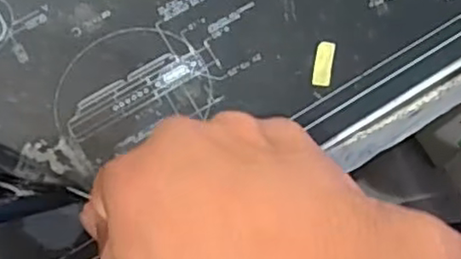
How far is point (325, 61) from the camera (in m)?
0.315
